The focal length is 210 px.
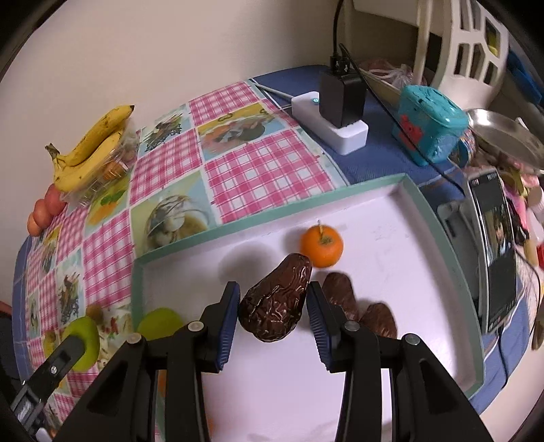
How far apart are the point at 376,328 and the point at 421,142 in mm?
209

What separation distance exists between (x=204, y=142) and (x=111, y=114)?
185mm

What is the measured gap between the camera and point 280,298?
10.2cm

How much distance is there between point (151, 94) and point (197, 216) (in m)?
0.32

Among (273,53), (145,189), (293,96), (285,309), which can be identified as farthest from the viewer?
(273,53)

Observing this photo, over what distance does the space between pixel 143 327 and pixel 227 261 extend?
0.320 feet

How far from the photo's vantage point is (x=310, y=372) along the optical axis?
136 millimetres

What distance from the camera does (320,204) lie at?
177 millimetres

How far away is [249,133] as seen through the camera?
0.25m

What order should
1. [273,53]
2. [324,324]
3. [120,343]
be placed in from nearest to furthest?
[324,324], [120,343], [273,53]

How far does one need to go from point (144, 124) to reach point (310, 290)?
46.3cm

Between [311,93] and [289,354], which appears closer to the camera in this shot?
[289,354]

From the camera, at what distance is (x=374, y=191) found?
0.18 m

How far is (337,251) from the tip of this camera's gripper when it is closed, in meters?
0.06

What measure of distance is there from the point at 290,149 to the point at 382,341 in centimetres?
21.3

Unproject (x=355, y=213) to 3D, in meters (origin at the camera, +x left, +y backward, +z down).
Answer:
(-0.081, -0.187, -0.020)

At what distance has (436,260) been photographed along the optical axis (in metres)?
0.15

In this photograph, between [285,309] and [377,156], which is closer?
[285,309]

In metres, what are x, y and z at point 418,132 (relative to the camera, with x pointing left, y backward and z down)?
(-0.170, -0.175, -0.117)

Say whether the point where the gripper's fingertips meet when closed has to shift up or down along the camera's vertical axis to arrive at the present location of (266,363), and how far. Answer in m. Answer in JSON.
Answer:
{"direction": "down", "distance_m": 0.068}

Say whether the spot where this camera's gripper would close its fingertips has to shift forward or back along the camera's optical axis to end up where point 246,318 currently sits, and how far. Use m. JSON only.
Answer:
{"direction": "back", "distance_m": 0.027}

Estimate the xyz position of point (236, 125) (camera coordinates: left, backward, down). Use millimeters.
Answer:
(51, -271, -157)

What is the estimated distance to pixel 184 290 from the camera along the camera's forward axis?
0.18 m

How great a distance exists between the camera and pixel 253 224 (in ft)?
0.59

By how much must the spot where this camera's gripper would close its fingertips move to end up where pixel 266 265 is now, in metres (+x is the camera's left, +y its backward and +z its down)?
(0.005, -0.051, -0.009)

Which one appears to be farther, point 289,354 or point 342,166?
point 342,166

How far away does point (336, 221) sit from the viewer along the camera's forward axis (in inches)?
7.36
